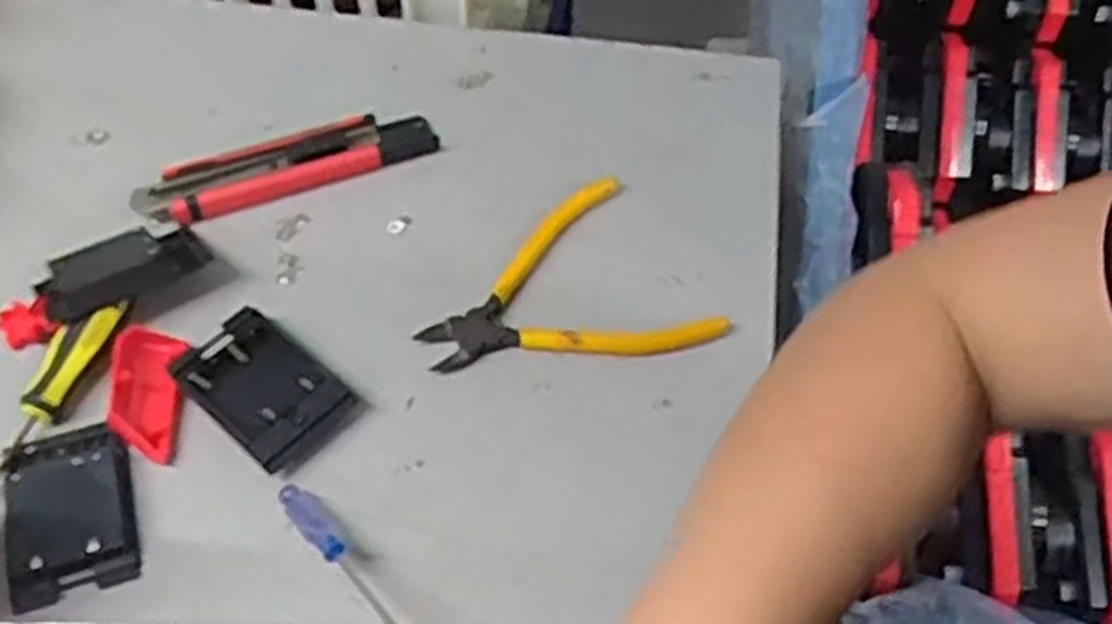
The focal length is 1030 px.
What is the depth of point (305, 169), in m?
0.574
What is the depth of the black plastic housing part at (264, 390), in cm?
49.9
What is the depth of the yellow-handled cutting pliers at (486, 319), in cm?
53.4
